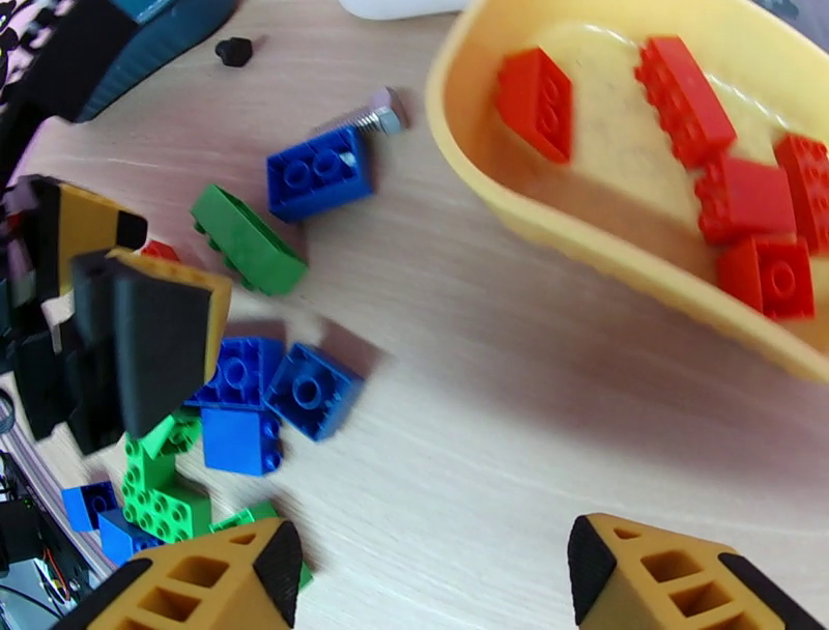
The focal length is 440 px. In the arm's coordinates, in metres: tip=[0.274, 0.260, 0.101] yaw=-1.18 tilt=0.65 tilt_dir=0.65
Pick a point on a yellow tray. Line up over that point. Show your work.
Yellow tray: pixel (620, 210)
Going straight down, the gripper lands at: (475, 470)
Offset right in the picture ≈ 0.069 m
Offset up in the picture ≈ 0.111 m
Picture right, in the arm's axes = (cos(yaw), sin(yaw)) = (cos(-1.18), sin(-1.18)) = (0.381, -0.925)
Picture up, in the arm's axes = (-sin(yaw), cos(yaw)) = (0.925, 0.381)
Move = offset right · picture right + offset up · picture up = 0.069 · (0.381, -0.925) + 0.111 · (0.925, 0.381) = (0.129, -0.022) m
Goal = tip + move = (0.274, 0.260) + (0.129, -0.022) = (0.403, 0.238) m
Length of the move = √(0.129² + (-0.022)²) = 0.131 m
Lined up already (within 0.02 m)? 0.131 ≥ 0.02, so no
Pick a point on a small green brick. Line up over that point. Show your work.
Small green brick: pixel (268, 265)
Going straight down, the gripper lands at: (475, 470)
Offset right in the picture ≈ -0.084 m
Offset up in the picture ≈ 0.088 m
Picture right, in the arm's axes = (cos(yaw), sin(yaw)) = (cos(-1.18), sin(-1.18)) = (0.381, -0.925)
Picture up, in the arm's axes = (-sin(yaw), cos(yaw)) = (0.925, 0.381)
Move = offset right · picture right + offset up · picture up = -0.084 · (0.381, -0.925) + 0.088 · (0.925, 0.381) = (0.049, 0.111) m
Goal = tip + move = (0.274, 0.260) + (0.049, 0.111) = (0.323, 0.371) m
Length of the move = √(0.049² + 0.111²) = 0.121 m
Lined up already (within 0.02 m)? 0.121 ≥ 0.02, so no
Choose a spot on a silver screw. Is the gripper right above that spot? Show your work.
Silver screw: pixel (383, 114)
Going straight down, the gripper lands at: (475, 470)
Offset right in the picture ≈ -0.035 m
Offset up in the picture ≈ 0.160 m
Picture right, in the arm's axes = (cos(yaw), sin(yaw)) = (cos(-1.18), sin(-1.18)) = (0.381, -0.925)
Picture up, in the arm's axes = (-sin(yaw), cos(yaw)) = (0.925, 0.381)
Move = offset right · picture right + offset up · picture up = -0.035 · (0.381, -0.925) + 0.160 · (0.925, 0.381) = (0.135, 0.093) m
Goal = tip + move = (0.274, 0.260) + (0.135, 0.093) = (0.409, 0.353) m
Length of the move = √(0.135² + 0.093²) = 0.164 m
Lined up (within 0.02 m)? 0.164 ≥ 0.02, so no
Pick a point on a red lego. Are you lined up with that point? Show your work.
Red lego: pixel (697, 125)
Going straight down, the gripper lands at: (475, 470)
Offset right in the picture ≈ 0.106 m
Offset up in the picture ≈ 0.140 m
Picture right, in the arm's axes = (cos(yaw), sin(yaw)) = (cos(-1.18), sin(-1.18)) = (0.381, -0.925)
Picture up, in the arm's axes = (-sin(yaw), cos(yaw)) = (0.925, 0.381)
Move = offset right · picture right + offset up · picture up = 0.106 · (0.381, -0.925) + 0.140 · (0.925, 0.381) = (0.170, -0.045) m
Goal = tip + move = (0.274, 0.260) + (0.170, -0.045) = (0.444, 0.215) m
Length of the move = √(0.170² + (-0.045)²) = 0.176 m
Lined up (within 0.02 m)? 0.176 ≥ 0.02, so no
